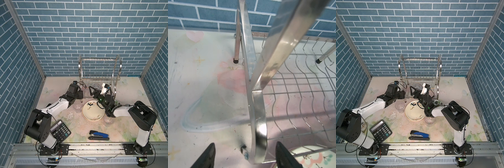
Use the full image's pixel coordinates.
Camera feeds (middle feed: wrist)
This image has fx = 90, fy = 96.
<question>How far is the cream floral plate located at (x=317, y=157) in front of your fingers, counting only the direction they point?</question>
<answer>approx. 5.1 cm</answer>
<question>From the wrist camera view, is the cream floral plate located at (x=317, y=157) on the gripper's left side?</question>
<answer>no</answer>
